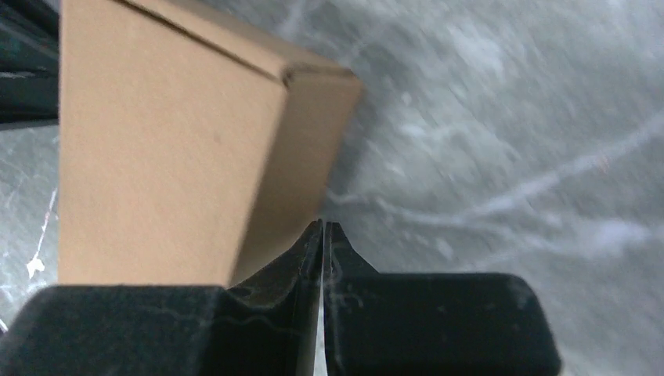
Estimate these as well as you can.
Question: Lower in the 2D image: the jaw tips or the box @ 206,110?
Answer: the jaw tips

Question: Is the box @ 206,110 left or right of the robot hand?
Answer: left

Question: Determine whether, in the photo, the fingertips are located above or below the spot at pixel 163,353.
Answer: above

